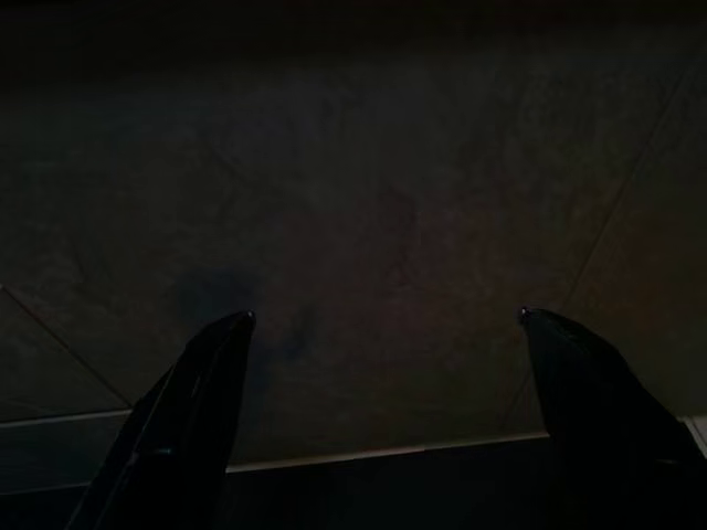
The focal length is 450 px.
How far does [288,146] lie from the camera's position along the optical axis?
0.279m

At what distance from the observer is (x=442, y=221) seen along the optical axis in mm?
339

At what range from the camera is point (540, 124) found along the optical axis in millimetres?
283

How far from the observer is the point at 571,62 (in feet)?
0.833

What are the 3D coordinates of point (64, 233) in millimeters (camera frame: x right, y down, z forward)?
(-207, -16, 319)

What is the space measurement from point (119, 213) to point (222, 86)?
0.126m

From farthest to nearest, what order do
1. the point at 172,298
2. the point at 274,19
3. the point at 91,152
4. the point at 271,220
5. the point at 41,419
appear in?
1. the point at 41,419
2. the point at 172,298
3. the point at 271,220
4. the point at 91,152
5. the point at 274,19

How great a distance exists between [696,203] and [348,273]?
28.1 cm

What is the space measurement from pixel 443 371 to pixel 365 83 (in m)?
0.370

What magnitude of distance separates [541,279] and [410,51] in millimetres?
253

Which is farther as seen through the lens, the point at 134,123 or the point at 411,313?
the point at 411,313

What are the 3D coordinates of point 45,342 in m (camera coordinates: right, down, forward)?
(-0.288, 0.082, 0.417)

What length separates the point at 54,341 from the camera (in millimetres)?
416

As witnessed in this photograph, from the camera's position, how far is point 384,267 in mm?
373

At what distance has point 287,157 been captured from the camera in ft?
0.936

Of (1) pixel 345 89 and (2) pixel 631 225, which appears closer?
(1) pixel 345 89

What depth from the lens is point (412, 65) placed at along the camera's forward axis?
247 mm

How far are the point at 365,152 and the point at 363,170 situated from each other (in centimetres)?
1.4

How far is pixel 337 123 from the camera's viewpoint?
0.270 m

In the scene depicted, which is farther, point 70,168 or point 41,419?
point 41,419

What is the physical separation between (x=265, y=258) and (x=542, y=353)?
274 millimetres

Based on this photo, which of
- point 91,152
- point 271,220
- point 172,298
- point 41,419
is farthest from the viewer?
point 41,419

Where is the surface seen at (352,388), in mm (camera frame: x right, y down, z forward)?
(1, 159, 537)
